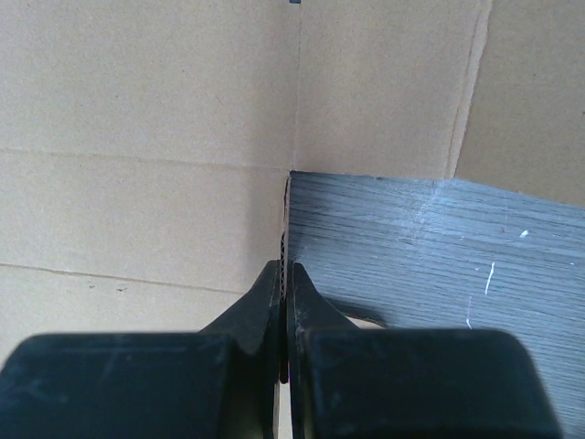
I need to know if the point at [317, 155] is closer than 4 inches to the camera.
No.
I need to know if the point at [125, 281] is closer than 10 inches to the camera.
Yes.
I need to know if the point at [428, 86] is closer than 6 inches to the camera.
Yes.
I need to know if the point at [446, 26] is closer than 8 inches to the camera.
Yes.
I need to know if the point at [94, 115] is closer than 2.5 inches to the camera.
No.
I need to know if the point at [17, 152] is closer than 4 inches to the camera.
No.
